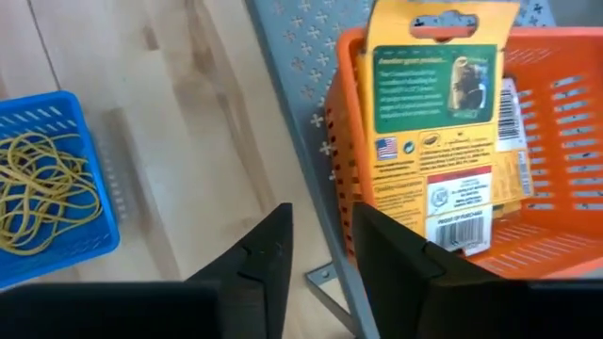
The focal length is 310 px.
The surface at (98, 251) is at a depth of 8 in.
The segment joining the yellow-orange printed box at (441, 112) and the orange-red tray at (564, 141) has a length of 4 in.
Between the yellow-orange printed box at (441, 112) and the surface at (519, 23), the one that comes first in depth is the yellow-orange printed box at (441, 112).
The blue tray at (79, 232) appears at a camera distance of 10 in.
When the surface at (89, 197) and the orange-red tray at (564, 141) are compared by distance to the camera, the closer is the orange-red tray at (564, 141).
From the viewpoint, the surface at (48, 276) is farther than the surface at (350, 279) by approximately 3 in.
